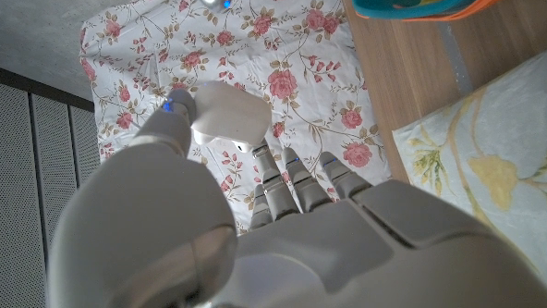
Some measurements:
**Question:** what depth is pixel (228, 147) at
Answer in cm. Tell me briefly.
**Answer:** Pixel (228, 147) is at a depth of 60.6 cm.

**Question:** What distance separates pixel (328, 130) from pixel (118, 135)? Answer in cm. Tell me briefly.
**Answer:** Measured in 3D, the distance from pixel (328, 130) to pixel (118, 135) is 68.1 cm.

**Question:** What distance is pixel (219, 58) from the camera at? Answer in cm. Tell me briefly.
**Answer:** From the lens, pixel (219, 58) is about 65.1 cm away.

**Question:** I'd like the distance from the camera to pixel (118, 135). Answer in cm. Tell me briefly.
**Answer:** The camera sees pixel (118, 135) at a depth of 66.6 cm.

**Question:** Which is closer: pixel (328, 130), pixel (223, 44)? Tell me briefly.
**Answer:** Pixel (328, 130) and pixel (223, 44) differ in depth, and the closer of them is pixel (328, 130).

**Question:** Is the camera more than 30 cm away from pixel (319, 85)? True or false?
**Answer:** True.

